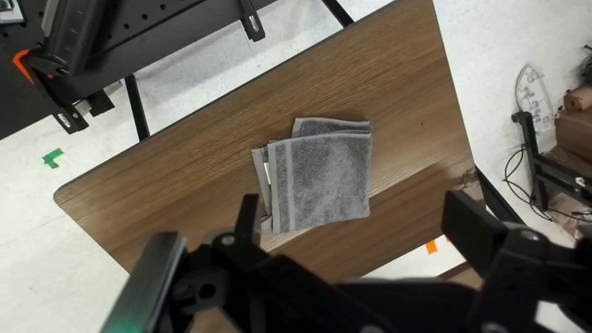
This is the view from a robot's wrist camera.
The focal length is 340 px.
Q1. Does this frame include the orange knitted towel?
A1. no

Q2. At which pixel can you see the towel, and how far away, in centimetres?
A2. (328, 180), 57.8 centimetres

